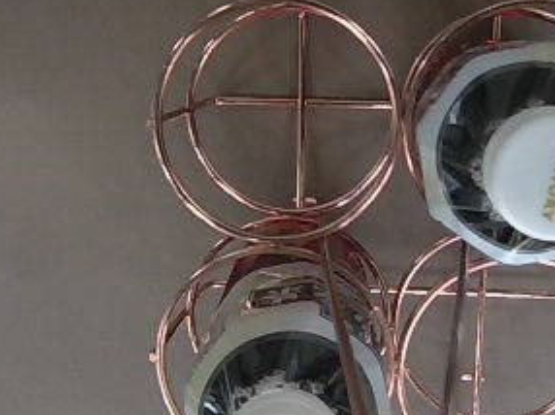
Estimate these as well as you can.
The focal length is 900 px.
> What's the range from the camera to point (544, 229)?
Around 24.1 cm
> Can you tell if point (229, 191) is closer to the camera than point (214, 340)?
No
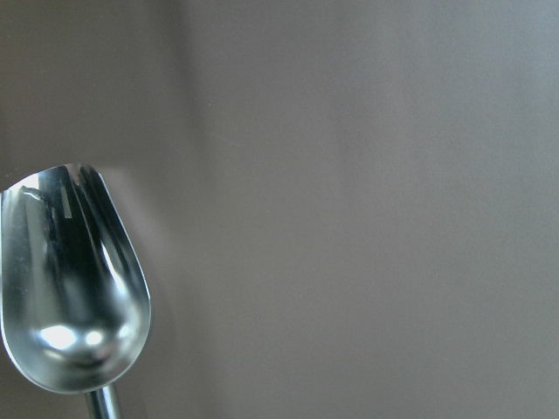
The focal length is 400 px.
> What's the range from the camera to point (341, 404)?
Around 30.9 cm
